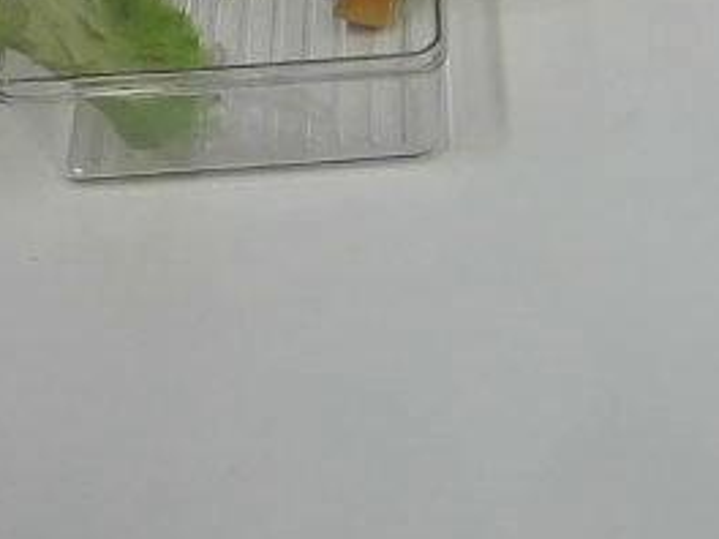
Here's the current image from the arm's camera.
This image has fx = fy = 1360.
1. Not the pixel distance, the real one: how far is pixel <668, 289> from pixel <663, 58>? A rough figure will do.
approx 9 cm
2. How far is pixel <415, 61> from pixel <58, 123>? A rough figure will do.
About 11 cm apart.
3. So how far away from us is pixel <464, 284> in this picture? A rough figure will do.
Its depth is about 39 cm.
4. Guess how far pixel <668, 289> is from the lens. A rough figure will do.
Roughly 38 cm from the viewpoint.
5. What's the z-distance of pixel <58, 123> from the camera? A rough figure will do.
The depth is 42 cm.
